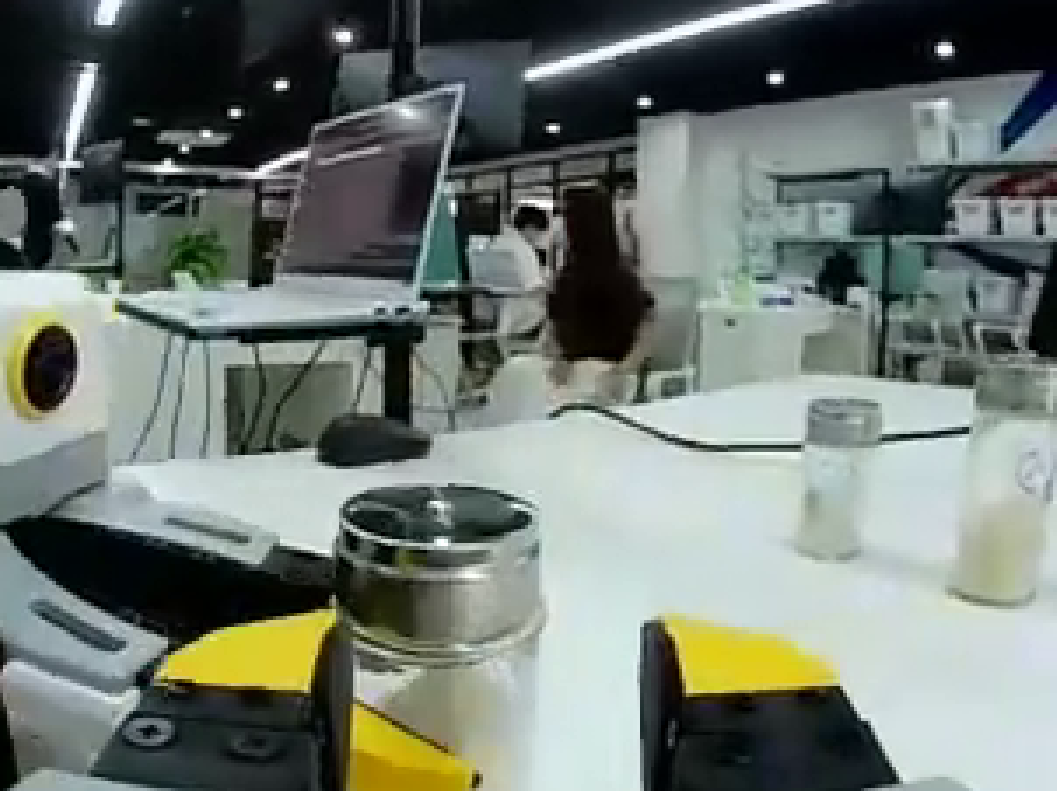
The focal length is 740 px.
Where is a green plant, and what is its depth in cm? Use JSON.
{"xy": [197, 253], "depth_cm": 301.4}
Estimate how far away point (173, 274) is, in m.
3.009
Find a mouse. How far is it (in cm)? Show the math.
Location: (358, 439)
Edge pixels: (320, 441), (432, 441)
Apparent span = 432 − 320 = 112 px
Real span ≈ 9.5 cm
Depth = focal length × real span ÷ apparent span = 740 × 9.5 ÷ 112 = 62.8 cm
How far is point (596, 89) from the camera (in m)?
5.730
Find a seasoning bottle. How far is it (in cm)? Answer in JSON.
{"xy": [1020, 404], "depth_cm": 28.0}
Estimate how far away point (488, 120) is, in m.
2.041
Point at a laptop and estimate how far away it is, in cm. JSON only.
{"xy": [358, 222], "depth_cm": 86.3}
